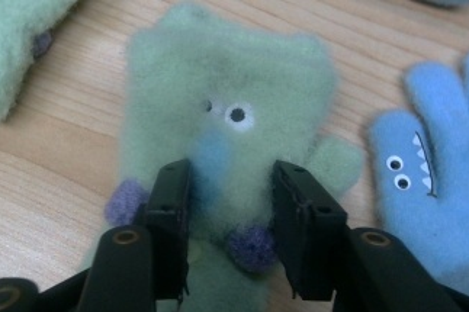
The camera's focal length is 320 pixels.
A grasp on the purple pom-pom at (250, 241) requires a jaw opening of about 1.2 cm.
